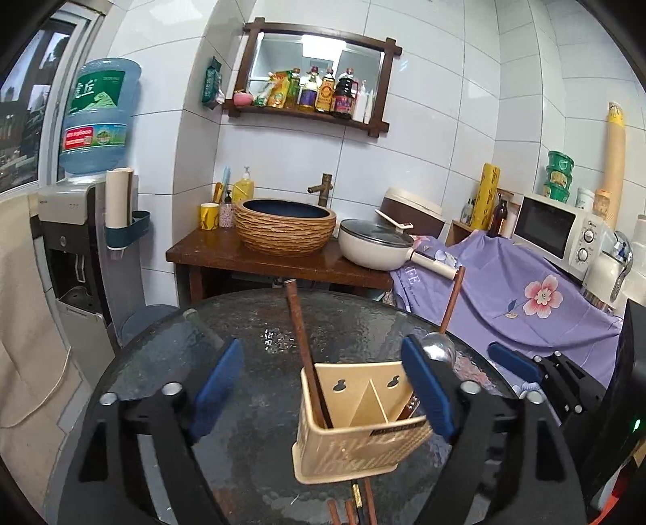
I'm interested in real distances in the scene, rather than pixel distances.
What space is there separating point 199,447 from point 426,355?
1.002ft

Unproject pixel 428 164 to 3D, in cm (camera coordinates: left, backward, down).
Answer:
(-55.4, -112.2, -56.0)

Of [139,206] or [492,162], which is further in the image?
[492,162]

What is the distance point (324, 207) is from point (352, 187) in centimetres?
22.4

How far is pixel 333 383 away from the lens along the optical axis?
22.2 cm

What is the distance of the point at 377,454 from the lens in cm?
19.1

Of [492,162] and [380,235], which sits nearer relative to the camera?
[380,235]

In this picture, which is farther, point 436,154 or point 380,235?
point 436,154

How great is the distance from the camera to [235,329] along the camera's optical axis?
46.6cm

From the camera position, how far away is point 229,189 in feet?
3.592

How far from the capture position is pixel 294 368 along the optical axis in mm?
404

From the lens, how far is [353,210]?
3.928 feet

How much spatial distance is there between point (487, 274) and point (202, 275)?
1.095 meters

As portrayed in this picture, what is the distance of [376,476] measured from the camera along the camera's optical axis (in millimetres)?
232

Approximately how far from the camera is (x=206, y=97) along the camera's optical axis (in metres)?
0.669

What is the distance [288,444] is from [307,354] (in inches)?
7.06

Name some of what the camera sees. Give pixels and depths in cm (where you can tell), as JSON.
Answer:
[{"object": "woven-sided basin", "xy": [285, 226], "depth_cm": 76.4}, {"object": "white microwave", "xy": [557, 234]}, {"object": "white-tiled wall", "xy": [424, 121], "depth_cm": 102.4}, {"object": "brown wooden stand", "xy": [259, 259], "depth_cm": 79.9}, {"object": "grey water dispenser", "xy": [75, 259]}, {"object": "purple flowered cloth", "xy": [525, 291], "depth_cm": 68.1}]

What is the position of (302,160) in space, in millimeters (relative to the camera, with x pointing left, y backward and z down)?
(94, -1080, -521)
